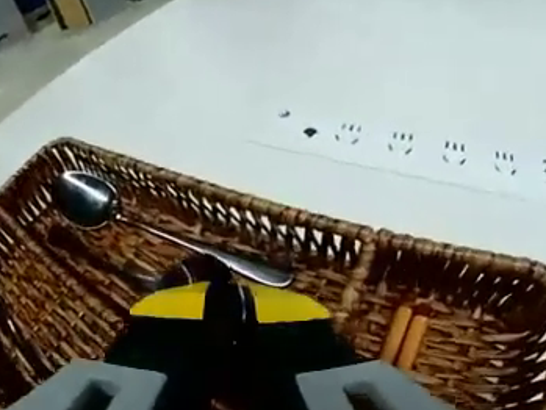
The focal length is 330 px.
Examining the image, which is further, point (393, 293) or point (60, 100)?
point (60, 100)

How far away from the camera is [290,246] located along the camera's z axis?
179 mm

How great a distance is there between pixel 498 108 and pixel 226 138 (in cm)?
24.0

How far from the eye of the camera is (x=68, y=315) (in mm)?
173

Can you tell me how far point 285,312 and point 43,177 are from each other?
0.775ft

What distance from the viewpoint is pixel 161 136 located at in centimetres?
28.5

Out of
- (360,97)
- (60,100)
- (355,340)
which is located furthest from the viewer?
(60,100)

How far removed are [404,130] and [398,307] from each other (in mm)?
142

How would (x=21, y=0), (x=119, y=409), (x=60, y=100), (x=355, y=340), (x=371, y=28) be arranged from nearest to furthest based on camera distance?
(x=119, y=409)
(x=355, y=340)
(x=371, y=28)
(x=60, y=100)
(x=21, y=0)

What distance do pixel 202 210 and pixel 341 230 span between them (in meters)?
0.090

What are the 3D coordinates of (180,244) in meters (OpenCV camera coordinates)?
(-0.055, 0.025, 0.197)

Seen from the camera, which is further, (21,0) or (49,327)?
(21,0)

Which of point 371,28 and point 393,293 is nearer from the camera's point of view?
point 393,293

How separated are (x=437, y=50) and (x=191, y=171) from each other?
283mm

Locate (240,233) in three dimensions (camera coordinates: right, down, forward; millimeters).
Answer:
(-19, 17, 195)

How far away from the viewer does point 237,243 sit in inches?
7.54

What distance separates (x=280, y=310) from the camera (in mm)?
93

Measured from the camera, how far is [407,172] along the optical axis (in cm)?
21.1

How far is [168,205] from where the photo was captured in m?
0.213

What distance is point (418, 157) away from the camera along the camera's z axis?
218 mm

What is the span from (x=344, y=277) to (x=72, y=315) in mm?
162

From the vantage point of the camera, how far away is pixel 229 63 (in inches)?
14.11

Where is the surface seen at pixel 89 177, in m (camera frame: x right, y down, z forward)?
(-0.135, -0.017, 0.218)
